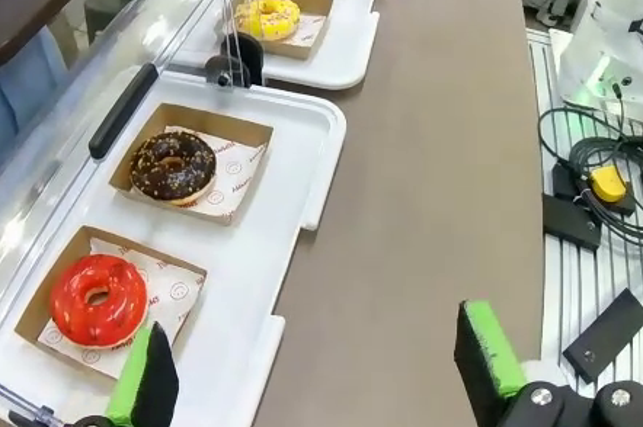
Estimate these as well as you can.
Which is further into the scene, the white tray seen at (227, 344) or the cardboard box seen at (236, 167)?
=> the cardboard box
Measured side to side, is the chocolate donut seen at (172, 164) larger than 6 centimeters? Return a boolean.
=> true
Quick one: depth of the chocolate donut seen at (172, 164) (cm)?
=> 54.8 centimeters
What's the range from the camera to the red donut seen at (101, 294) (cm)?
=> 46.1 centimeters
